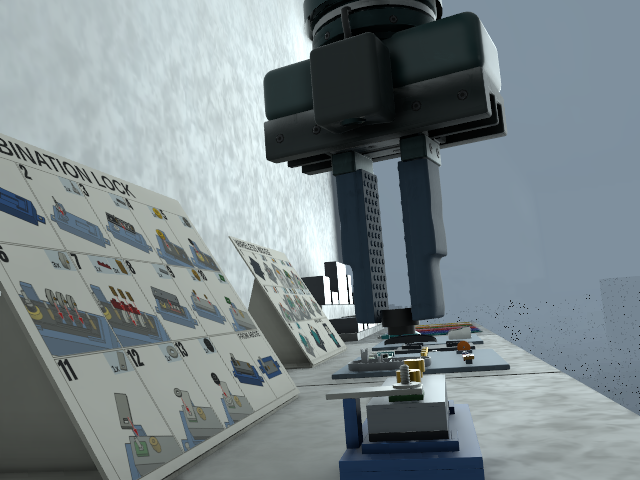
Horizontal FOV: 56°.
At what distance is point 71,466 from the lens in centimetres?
42.8

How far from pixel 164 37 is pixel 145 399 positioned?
1.064 metres

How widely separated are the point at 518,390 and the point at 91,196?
0.490 metres

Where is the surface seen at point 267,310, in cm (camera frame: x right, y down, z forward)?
(-10.8, 14.5, 123.0)

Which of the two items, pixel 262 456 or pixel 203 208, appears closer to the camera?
pixel 262 456

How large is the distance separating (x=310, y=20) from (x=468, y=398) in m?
0.460

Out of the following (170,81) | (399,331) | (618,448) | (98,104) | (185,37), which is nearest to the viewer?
(399,331)

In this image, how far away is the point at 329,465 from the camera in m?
0.400

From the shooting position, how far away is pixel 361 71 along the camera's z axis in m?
0.254

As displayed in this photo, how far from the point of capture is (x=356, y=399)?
0.318m

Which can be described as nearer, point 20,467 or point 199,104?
point 20,467

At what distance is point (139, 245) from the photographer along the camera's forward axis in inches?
23.08

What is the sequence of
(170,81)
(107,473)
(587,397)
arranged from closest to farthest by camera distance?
(107,473) < (587,397) < (170,81)

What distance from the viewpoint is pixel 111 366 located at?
1.339ft

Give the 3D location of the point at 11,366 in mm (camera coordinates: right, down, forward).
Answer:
(-231, 95, 447)

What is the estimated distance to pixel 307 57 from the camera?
117.89 inches

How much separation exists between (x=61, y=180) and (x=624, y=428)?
0.498 m

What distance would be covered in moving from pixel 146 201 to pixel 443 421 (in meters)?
0.488

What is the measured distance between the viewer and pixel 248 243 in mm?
1283

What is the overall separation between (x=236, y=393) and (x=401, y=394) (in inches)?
11.42

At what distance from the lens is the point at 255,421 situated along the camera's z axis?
57.3 cm

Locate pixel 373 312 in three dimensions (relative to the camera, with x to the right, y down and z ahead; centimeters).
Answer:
(2.5, 3.4, 28.1)

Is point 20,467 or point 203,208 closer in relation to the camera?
point 20,467
